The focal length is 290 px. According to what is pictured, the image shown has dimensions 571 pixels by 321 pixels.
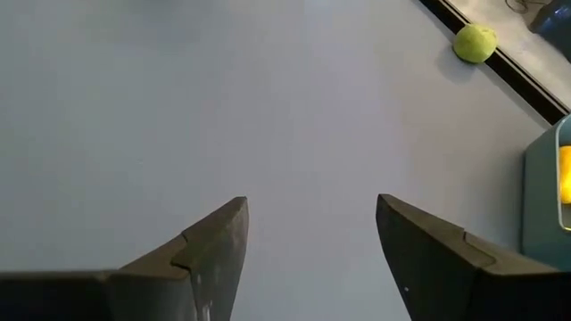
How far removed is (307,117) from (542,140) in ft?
0.881

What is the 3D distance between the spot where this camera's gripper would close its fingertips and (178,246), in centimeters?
5.5

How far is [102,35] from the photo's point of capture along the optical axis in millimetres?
321

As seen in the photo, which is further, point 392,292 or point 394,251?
point 392,292

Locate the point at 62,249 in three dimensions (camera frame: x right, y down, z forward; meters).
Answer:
(-0.169, 0.067, 0.218)

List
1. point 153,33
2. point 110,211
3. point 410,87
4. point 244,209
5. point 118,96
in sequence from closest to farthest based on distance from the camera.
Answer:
point 244,209 < point 110,211 < point 118,96 < point 153,33 < point 410,87

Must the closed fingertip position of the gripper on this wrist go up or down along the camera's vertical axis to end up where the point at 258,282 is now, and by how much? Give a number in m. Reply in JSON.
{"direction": "down", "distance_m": 0.079}

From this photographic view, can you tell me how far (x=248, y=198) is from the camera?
265 mm

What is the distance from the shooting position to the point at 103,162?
255 mm

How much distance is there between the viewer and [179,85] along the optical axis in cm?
31.0

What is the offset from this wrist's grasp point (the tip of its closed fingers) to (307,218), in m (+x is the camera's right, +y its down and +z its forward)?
(0.011, 0.034, 0.158)

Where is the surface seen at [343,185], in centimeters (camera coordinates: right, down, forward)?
(5.9, 2.3, 29.1)

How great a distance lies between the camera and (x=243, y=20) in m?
0.377

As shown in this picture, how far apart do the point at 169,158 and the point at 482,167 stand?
1.140ft

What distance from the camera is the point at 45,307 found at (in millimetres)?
37

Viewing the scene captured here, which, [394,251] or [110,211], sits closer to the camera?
[394,251]

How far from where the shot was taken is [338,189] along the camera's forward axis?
288mm

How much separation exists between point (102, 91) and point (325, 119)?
233mm

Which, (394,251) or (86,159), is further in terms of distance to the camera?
(86,159)

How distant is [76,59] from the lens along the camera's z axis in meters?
0.300

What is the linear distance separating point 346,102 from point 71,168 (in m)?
0.286

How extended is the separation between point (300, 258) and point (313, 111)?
0.533ft

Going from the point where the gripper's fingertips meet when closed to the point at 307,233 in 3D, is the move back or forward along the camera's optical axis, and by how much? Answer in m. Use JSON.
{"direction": "forward", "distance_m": 0.152}

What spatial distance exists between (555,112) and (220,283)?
1.707 feet

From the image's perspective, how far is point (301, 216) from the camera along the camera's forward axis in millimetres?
267

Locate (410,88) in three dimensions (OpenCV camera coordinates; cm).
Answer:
(16.6, -9.6, 37.8)

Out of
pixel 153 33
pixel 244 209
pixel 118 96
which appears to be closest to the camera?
pixel 244 209
